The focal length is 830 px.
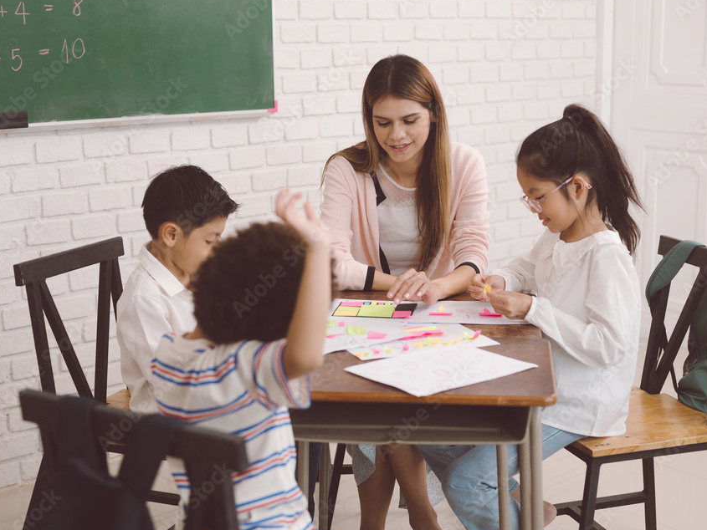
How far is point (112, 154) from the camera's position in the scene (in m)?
2.69

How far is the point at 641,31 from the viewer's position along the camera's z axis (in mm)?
3891

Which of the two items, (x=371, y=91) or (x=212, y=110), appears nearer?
(x=371, y=91)

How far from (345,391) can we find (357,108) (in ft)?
6.79

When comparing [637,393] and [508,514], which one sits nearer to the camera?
[508,514]

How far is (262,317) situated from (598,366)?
893mm

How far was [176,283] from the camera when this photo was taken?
1.77 m

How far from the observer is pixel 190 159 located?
9.42ft

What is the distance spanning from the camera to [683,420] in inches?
73.6

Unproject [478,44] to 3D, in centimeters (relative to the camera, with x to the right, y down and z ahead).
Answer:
(55, -98, 368)

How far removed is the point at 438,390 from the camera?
1.41 meters

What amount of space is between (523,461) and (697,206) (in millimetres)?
2563

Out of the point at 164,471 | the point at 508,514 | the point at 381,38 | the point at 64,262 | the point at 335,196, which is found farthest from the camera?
the point at 381,38

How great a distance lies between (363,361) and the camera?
5.18ft

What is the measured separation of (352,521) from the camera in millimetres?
2407

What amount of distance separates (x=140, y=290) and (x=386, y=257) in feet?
2.76

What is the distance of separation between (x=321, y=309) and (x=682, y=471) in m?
2.01

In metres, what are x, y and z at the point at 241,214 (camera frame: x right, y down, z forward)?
(-0.41, -0.18, 3.01)

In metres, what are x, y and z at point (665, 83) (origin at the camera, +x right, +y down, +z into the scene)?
(1.43, -0.84, 3.81)

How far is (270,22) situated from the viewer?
298cm

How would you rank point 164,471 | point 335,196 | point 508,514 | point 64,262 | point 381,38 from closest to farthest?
point 508,514 < point 64,262 < point 335,196 < point 164,471 < point 381,38

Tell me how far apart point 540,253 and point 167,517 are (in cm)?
132
